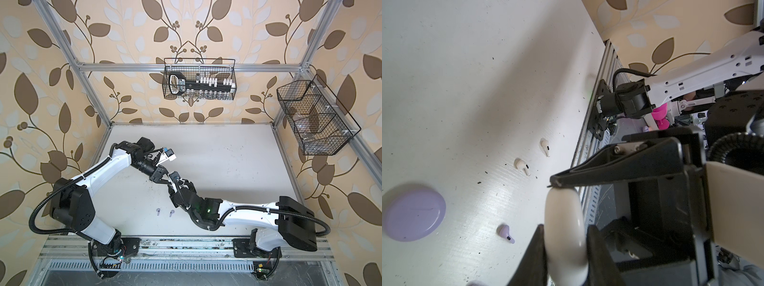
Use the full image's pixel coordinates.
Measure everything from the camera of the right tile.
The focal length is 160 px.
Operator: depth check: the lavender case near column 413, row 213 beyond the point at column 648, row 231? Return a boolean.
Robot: true
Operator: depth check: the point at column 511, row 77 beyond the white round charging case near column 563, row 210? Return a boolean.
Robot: true
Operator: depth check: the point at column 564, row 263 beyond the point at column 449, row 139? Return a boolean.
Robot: false
